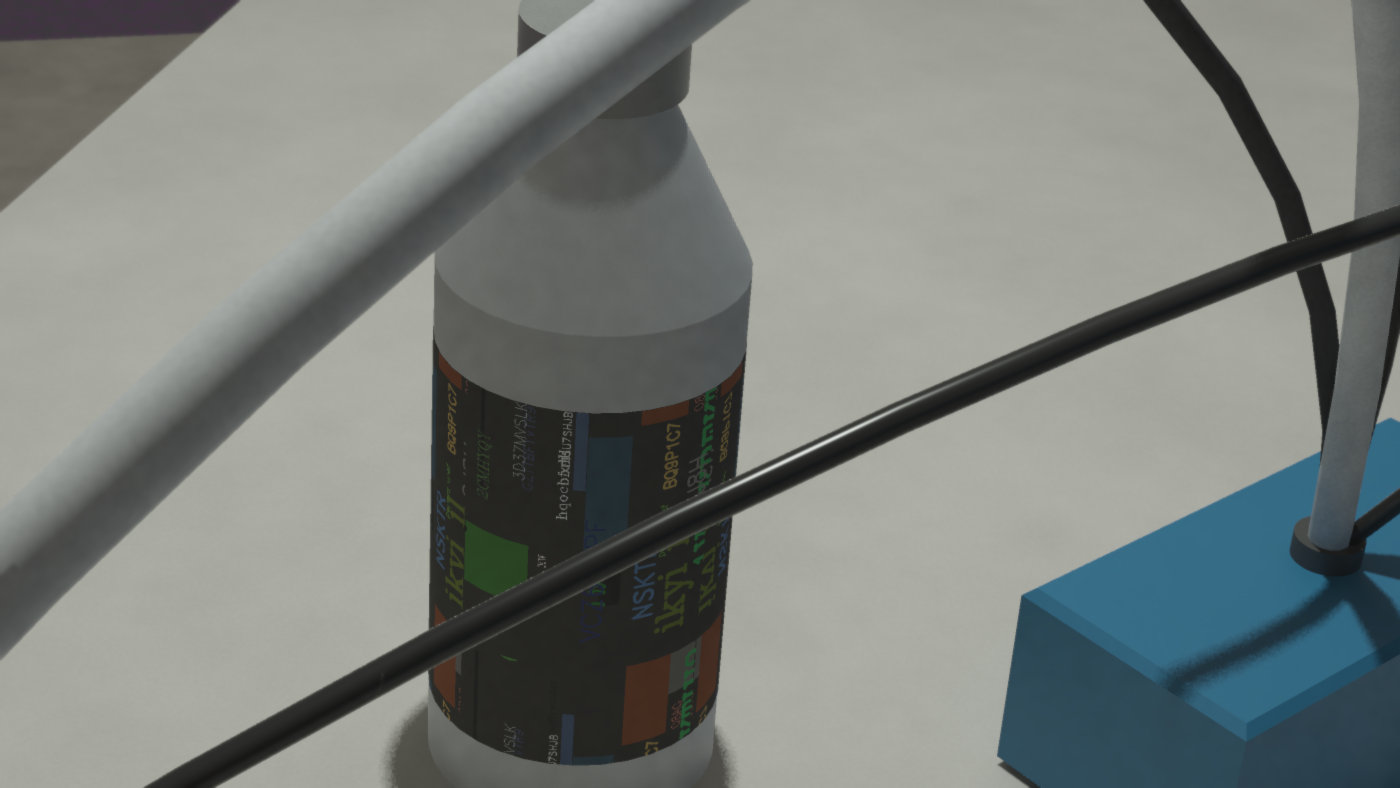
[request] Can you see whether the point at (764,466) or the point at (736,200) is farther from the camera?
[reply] the point at (736,200)
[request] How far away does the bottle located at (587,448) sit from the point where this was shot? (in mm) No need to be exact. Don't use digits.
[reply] four hundred sixty-five millimetres
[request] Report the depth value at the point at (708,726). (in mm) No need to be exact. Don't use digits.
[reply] five hundred twenty millimetres
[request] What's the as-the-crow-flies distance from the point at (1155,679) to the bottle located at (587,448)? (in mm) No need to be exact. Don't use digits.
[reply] one hundred fifteen millimetres
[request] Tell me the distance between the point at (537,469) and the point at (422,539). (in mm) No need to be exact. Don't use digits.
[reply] one hundred twenty-seven millimetres
